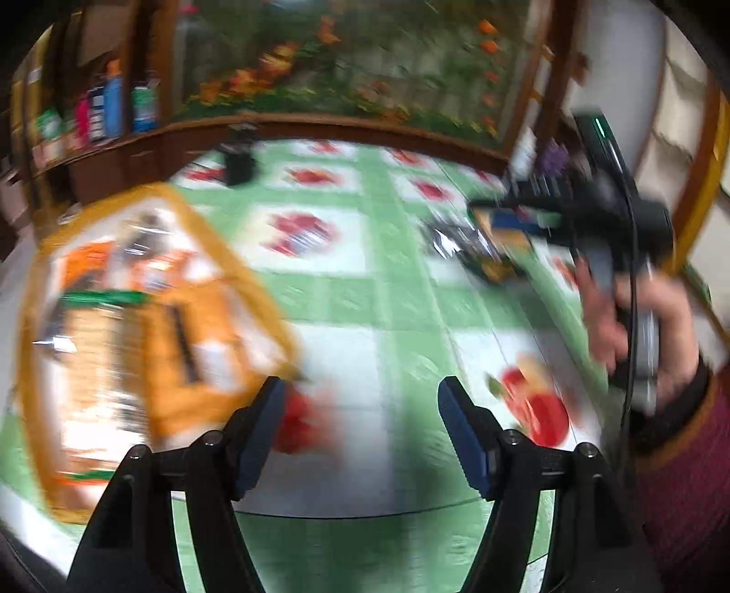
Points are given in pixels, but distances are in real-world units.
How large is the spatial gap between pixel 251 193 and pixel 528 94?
154.4cm

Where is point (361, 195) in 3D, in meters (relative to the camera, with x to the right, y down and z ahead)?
(-0.002, -0.165, 0.390)

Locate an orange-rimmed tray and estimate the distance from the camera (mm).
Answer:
[239, 275], 167 mm

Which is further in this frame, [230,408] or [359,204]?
[359,204]

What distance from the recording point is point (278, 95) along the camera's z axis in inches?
37.90

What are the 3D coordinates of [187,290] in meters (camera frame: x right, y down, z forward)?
(-0.116, -0.011, 0.159)

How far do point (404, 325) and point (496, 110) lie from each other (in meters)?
1.534

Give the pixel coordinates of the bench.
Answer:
[374, 347]

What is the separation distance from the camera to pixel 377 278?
10.09 inches

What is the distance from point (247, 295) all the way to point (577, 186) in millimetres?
201

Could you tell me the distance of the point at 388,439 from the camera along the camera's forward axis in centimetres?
15.3

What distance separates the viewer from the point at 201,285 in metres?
0.164

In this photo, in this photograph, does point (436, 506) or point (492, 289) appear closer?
point (436, 506)

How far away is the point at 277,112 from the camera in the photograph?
39.78 inches

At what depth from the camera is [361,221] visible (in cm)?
32.9

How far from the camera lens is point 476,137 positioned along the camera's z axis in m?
1.184

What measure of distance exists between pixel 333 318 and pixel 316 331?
0.019 meters

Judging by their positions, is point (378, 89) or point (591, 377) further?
point (378, 89)

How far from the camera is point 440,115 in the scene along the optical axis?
3.687 feet
